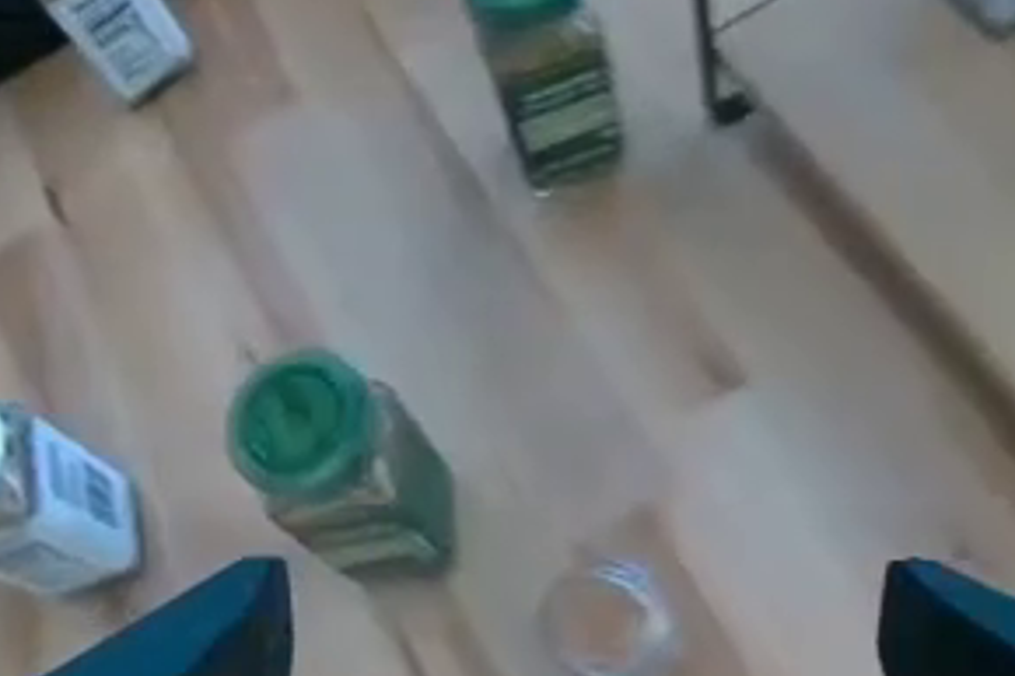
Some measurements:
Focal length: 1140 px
Suppose each object is pasted where the other one was. Is the white-capped jar @ x=12, y=499 now to the left or right of the green-labelled jar @ x=344, y=471?
Answer: right
In a swap of the white-capped jar @ x=12, y=499 and the green-labelled jar @ x=344, y=471, is the white-capped jar @ x=12, y=499's trip across the image toward the right or left?
Answer: right
